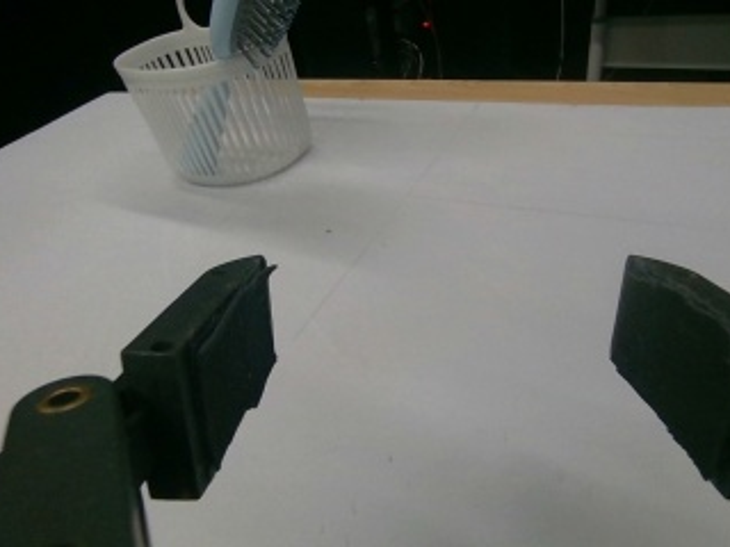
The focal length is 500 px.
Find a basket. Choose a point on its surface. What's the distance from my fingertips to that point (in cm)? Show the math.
Where the fingertips would meet: at (442, 302), depth ~ 11.2 cm
Basket: at (224, 108), depth ~ 34.1 cm
Forward = object depth - fingertip depth = 34.1 - 11.2 = 22.9 cm
Right of the fingertips ~ -13.2 cm
Down from the fingertips ~ -12.1 cm
Total distance = sqrt(forward**2 + right**2 + down**2) = sqrt(22.9**2 + (-13.2)**2 + (-12.1)**2) = 29.1 cm
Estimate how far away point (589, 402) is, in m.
0.198
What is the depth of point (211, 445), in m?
0.073
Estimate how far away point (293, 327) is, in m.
0.257
